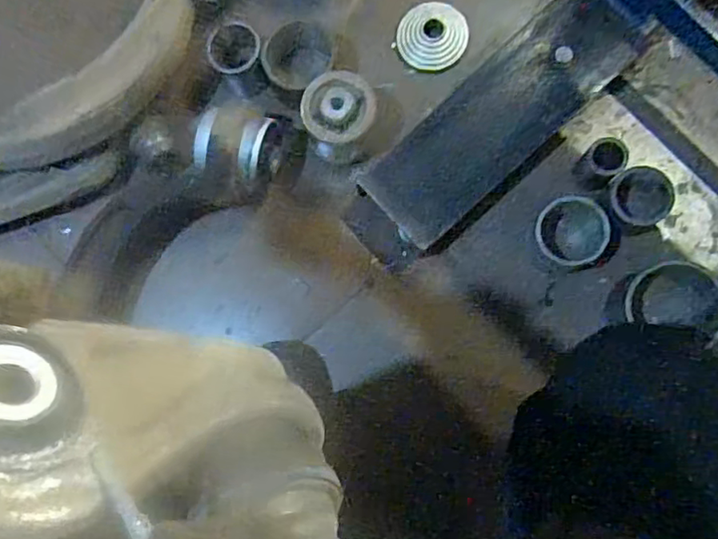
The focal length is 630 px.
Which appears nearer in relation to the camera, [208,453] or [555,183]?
[208,453]

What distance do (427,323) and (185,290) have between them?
0.267 metres

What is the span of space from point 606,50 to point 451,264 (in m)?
0.275

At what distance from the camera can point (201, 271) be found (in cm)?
68.8

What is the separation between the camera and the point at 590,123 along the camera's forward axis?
0.693m

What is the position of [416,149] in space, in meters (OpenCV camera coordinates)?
(0.059, -0.125, 0.673)

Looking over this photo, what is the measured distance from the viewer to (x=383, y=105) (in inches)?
27.06

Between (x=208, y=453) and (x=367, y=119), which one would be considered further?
(x=367, y=119)

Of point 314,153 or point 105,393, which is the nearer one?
point 105,393

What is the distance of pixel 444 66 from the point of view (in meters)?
0.716

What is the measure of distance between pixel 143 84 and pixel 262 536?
0.558 meters

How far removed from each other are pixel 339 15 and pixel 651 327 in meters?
0.480

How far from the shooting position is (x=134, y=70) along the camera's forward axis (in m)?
0.626

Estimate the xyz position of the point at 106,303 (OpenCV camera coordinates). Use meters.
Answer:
(-0.275, 0.037, 0.669)

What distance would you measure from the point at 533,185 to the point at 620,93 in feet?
0.496

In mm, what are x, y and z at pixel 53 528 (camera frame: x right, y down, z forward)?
(-77, 65, 151)

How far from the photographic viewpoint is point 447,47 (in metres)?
0.711

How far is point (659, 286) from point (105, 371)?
0.584 meters

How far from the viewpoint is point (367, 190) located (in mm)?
678

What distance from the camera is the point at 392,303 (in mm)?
663

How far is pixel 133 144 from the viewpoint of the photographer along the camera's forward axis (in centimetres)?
67.3
